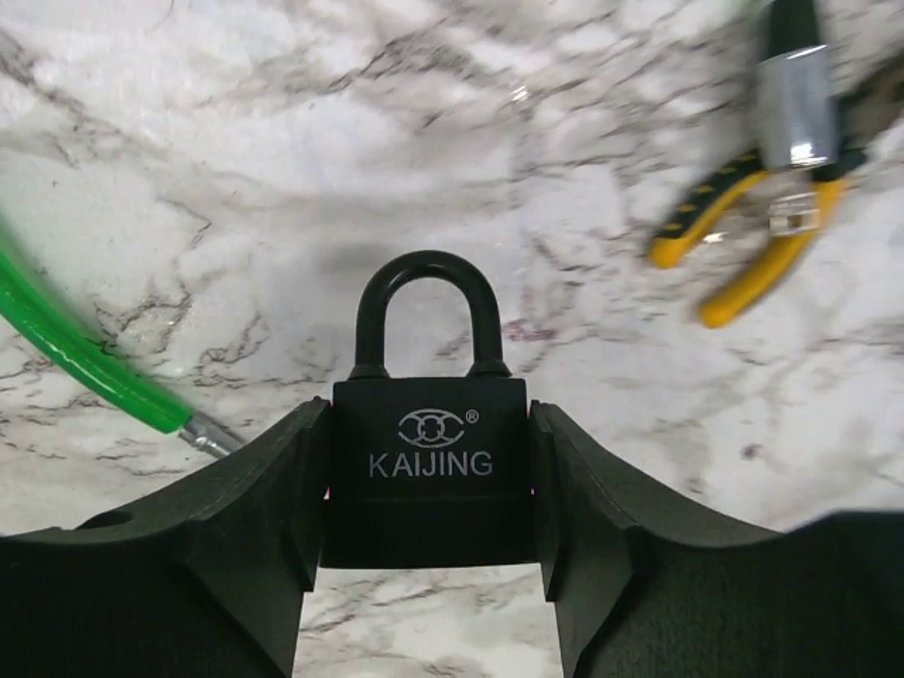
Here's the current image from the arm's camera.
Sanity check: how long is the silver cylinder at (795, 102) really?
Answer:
I'd guess 4.0 centimeters.
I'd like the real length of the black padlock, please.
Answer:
Maybe 8.6 centimeters.
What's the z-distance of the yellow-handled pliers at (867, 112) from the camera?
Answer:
Estimated at 21.8 centimeters.
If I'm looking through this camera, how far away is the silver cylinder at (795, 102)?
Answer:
Estimated at 19.1 centimeters.
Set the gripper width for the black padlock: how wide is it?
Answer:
Close to 4.9 centimeters.
